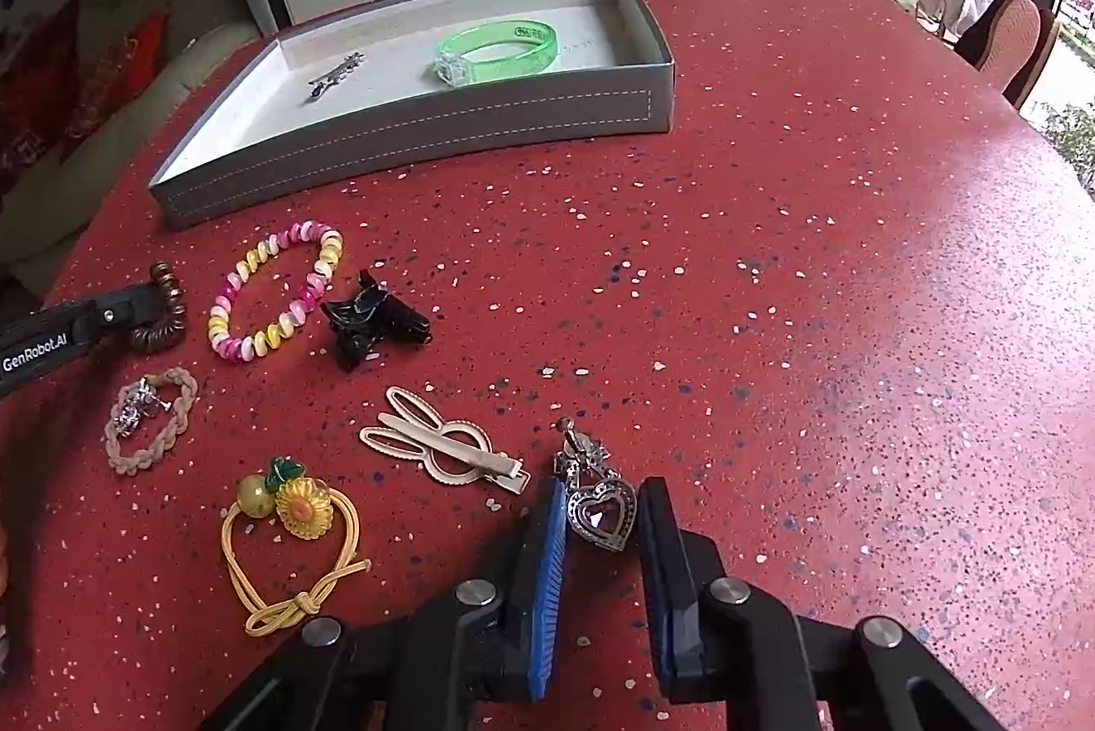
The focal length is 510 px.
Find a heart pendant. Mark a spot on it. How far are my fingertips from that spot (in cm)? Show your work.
Where the fingertips would meet: at (601, 508), depth ≈ 12.9 cm
Heart pendant: at (604, 511), depth ≈ 13.1 cm
Ahead = object depth - fingertip depth = 13.1 - 12.9 = 0.2 cm
Right of the fingertips ≈ 0.1 cm
Down from the fingertips ≈ 0.1 cm
Distance = sqrt(ahead^2 + right^2 + down^2) = sqrt(0.2^2 + 0.1^2 + 0.1^2) = 0.2 cm
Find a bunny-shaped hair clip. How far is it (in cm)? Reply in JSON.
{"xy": [438, 440], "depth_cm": 14.2}
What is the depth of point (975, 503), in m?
0.122
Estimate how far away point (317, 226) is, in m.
0.191
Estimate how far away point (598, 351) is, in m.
0.159
